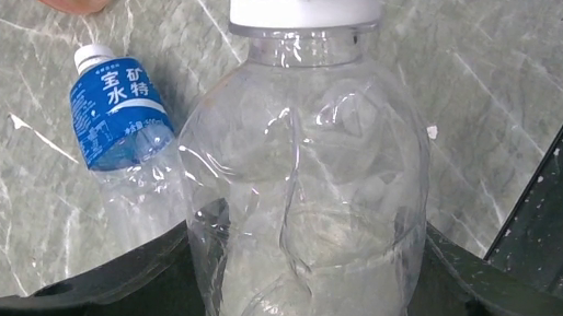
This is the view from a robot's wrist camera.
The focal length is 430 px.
Is less or more of the white cap near x=91, y=55 found on the photo's left half than on its right half?

More.

If this photo were printed on thin paper, held up to a light and viewed from the back, on which side would the white cap near x=91, y=55 be: right or left?

Right.

